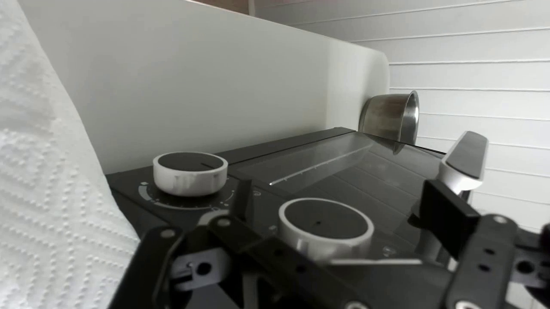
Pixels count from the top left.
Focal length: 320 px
- lens-to-point 108,220 distance: 0.147 meters
- point 532,49 camera depth: 0.772 meters
- measured depth of point 172,202: 0.174 meters
- spatial distance point 532,49 to point 172,202: 0.951 meters
- point 108,110 depth (from camera): 0.214 meters
